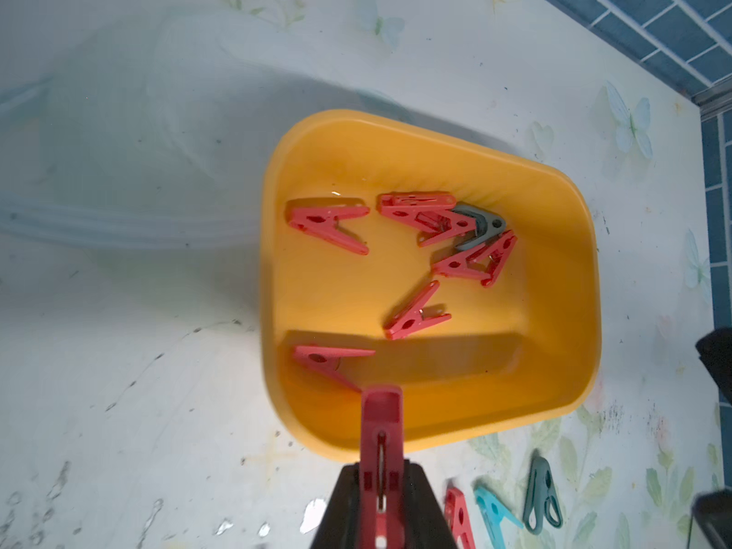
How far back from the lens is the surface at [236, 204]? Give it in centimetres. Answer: Close to 19.8 cm.
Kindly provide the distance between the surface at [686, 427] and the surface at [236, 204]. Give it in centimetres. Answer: Just about 59.8 cm.
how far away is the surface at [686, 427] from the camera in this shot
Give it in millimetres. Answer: Close to 386 mm.
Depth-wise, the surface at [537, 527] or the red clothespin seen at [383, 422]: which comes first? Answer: The red clothespin seen at [383, 422] is the nearer one.
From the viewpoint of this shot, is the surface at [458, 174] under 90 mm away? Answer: no
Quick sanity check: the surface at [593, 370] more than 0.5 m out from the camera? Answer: no
